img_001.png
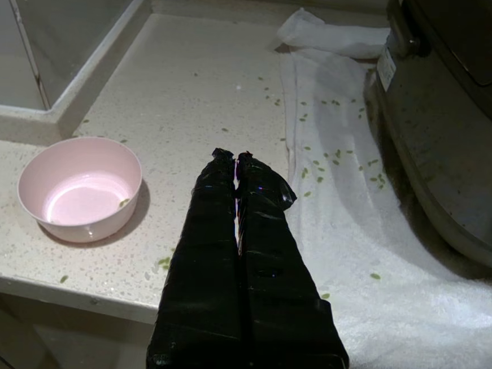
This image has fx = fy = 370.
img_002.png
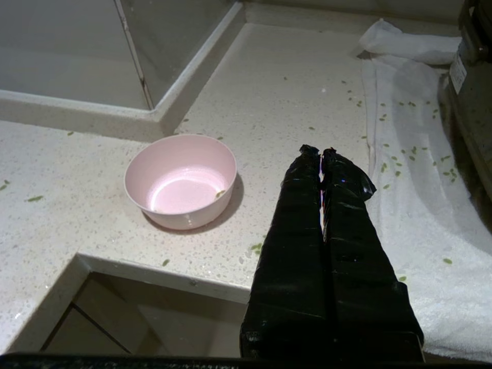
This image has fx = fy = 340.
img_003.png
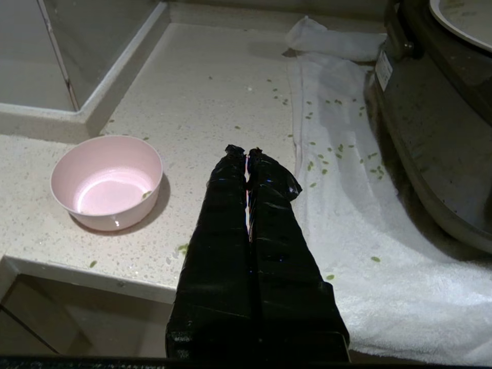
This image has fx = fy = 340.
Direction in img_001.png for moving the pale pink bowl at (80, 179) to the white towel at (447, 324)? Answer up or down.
down
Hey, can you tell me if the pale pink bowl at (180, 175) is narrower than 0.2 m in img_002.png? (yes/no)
yes
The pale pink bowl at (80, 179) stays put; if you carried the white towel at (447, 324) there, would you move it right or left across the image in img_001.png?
left
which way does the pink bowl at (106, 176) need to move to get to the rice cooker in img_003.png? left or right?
right
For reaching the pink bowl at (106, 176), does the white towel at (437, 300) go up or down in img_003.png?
up
